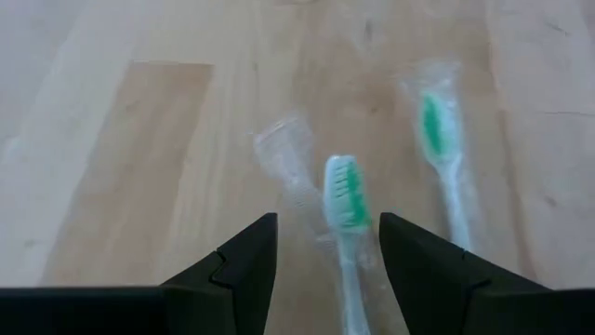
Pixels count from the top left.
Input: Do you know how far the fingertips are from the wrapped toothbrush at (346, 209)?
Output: ~1.4cm
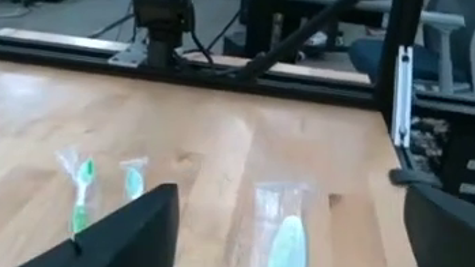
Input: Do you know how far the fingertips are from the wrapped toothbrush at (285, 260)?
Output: ~28.0cm
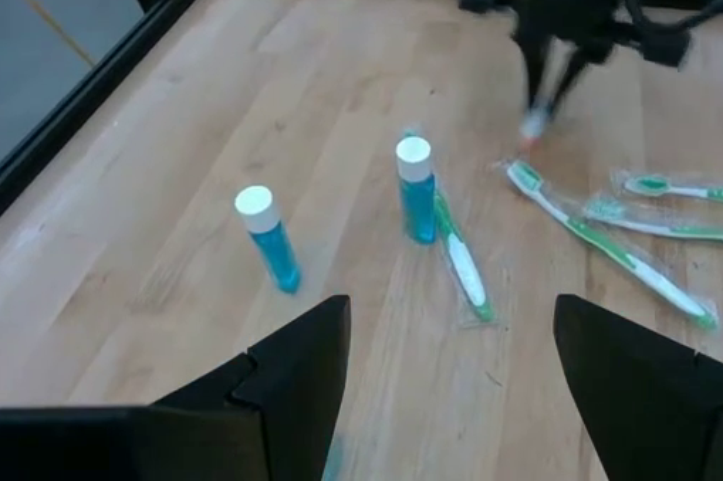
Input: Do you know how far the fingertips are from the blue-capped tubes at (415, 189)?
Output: ~20.3cm
